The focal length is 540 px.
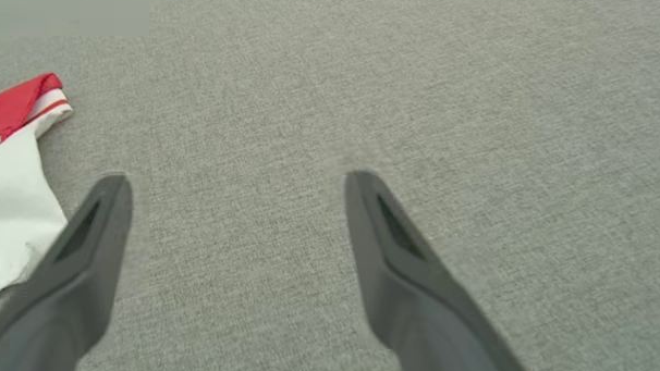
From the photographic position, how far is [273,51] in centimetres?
31.0

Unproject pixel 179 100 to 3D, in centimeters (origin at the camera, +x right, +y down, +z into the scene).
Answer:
(-8.1, -4.5, 27.9)

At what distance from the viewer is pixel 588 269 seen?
0.207 meters

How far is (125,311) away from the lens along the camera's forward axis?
0.625 ft

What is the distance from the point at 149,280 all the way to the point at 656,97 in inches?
9.34

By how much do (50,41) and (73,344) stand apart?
1.140ft

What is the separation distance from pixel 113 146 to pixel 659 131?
0.799 ft

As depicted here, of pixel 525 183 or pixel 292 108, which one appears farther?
pixel 292 108

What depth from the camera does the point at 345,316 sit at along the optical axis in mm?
193

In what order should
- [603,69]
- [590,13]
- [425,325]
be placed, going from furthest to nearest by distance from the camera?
1. [590,13]
2. [603,69]
3. [425,325]

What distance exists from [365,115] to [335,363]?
0.403 feet

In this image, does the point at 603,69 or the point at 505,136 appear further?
the point at 603,69

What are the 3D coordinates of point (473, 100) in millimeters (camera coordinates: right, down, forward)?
(66, -40, 270)

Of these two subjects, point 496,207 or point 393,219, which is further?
point 496,207

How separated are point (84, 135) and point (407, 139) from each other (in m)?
0.161

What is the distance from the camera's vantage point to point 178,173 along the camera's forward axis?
0.782 ft

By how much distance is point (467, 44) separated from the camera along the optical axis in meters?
0.307

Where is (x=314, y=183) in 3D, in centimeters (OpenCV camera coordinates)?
(-0.7, -0.1, 23.3)

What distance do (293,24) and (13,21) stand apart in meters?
0.546

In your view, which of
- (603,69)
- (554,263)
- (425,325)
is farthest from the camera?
(603,69)

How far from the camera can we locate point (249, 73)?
295mm

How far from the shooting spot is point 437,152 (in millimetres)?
245

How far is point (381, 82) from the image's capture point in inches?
11.14
